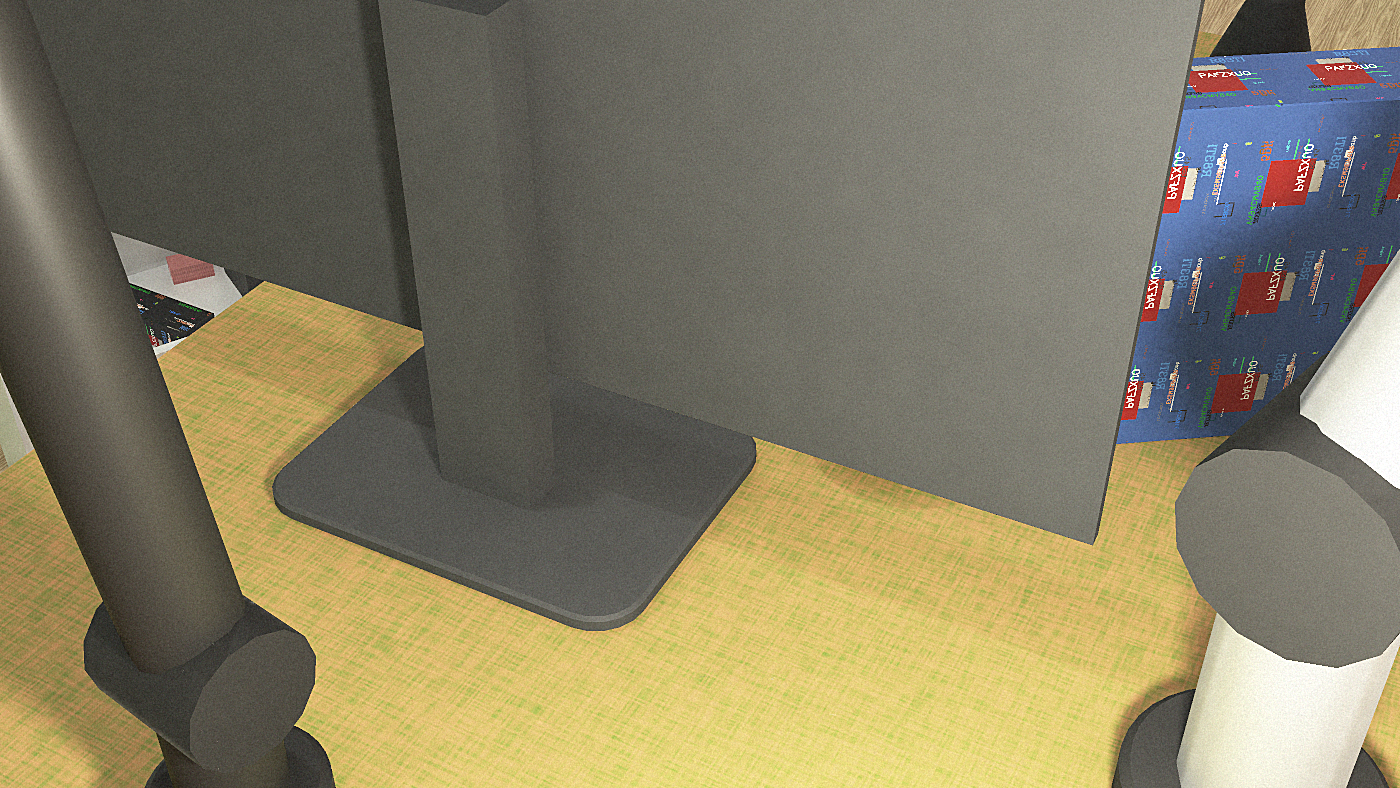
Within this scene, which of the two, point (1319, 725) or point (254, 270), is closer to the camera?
point (1319, 725)

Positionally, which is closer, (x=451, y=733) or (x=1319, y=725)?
(x=1319, y=725)

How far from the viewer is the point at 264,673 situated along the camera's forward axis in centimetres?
58.1

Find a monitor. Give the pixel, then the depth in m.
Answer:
[660, 248], 0.708 m

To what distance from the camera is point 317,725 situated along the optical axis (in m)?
0.711

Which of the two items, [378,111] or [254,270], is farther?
[254,270]

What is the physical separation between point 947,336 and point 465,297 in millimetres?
232

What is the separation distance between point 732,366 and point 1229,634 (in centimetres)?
25.2

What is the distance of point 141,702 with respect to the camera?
1.888ft

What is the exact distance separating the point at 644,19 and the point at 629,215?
9.6 cm

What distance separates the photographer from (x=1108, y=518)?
82.1cm

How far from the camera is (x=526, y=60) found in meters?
0.685

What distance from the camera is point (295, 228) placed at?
0.818 meters

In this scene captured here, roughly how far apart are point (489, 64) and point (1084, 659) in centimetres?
38.4

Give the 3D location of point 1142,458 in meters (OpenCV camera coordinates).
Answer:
(0.241, 0.035, 0.859)

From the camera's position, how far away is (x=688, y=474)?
32.85 inches

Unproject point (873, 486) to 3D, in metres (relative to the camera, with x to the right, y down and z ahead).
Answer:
(0.092, 0.049, 0.841)

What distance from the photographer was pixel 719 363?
0.729 metres
